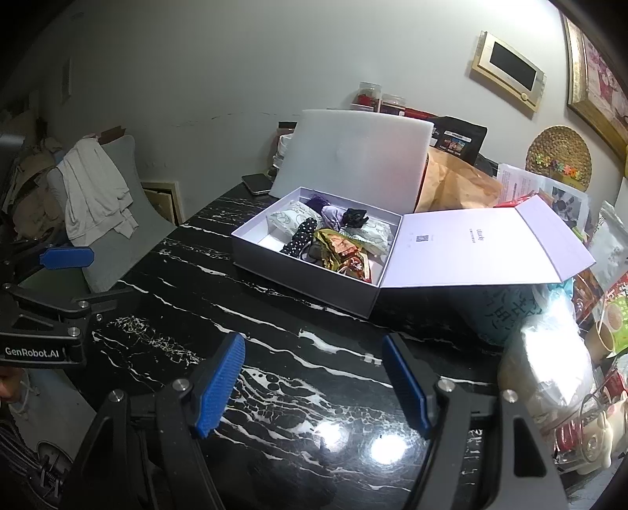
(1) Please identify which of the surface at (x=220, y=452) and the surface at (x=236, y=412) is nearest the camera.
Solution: surface at (x=220, y=452)
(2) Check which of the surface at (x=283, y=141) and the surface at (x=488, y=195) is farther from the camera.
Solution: surface at (x=283, y=141)
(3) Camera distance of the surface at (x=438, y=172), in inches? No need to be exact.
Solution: 16
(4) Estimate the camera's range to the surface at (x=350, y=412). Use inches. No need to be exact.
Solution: 9
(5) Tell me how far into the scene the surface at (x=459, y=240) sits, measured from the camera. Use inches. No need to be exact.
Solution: 12
